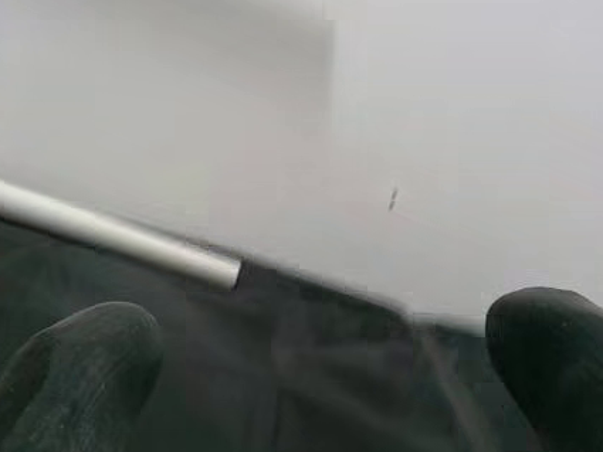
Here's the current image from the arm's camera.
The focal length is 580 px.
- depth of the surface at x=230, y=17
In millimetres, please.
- That's 566 mm.
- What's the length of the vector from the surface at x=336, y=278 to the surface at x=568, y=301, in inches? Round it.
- It's about 22 in.
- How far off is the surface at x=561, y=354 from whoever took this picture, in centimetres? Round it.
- Its depth is about 8 cm.
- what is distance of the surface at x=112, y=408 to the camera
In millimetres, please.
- Its depth is about 74 mm.
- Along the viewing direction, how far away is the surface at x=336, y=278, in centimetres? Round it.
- I'd say 64 cm.
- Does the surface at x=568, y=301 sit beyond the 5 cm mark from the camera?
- Yes.
